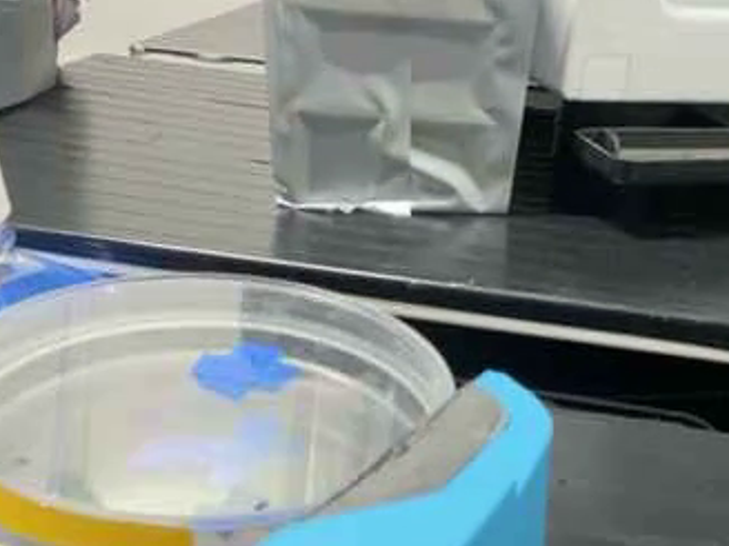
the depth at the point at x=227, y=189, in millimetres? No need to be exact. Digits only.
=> 388
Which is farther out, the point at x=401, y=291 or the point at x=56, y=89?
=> point at x=56, y=89
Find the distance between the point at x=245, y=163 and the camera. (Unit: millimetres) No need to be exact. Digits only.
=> 418
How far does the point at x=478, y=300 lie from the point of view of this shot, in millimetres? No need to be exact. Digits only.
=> 304
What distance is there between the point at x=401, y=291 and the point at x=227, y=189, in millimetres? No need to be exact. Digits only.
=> 107
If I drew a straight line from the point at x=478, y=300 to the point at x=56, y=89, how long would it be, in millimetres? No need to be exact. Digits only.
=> 302
